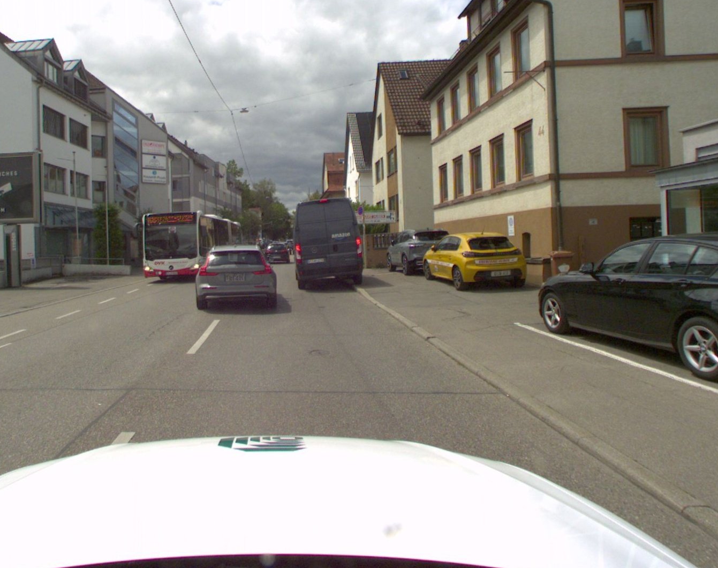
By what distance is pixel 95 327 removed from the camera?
30.3ft

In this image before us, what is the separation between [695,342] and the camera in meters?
6.12

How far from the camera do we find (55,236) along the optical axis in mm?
27111

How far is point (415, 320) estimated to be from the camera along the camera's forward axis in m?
9.89

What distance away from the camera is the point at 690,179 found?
8.98 metres

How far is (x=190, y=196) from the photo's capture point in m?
58.2

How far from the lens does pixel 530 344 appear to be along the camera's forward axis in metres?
7.77

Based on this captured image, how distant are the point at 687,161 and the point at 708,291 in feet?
16.6

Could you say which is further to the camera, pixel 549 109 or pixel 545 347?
pixel 549 109

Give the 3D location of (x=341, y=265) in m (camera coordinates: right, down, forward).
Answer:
(-0.67, -0.57, 16.00)

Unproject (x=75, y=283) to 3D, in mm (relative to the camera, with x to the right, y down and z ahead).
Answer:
(-12150, 44, 20315)

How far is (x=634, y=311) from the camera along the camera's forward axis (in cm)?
688

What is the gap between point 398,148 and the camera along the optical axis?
30546 mm

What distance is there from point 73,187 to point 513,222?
84.1 ft

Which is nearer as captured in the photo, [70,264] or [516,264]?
[516,264]

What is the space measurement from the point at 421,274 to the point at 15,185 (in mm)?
15984

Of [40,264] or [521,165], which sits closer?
[521,165]

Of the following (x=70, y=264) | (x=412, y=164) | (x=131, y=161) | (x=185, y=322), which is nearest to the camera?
(x=185, y=322)

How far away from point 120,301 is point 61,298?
8.71 ft

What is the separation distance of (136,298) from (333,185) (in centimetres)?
5863

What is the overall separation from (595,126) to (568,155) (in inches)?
38.2

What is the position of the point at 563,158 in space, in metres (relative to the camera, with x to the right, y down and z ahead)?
(5.01, -3.20, 14.40)

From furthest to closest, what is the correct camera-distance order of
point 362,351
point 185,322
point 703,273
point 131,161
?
point 131,161 → point 185,322 → point 362,351 → point 703,273
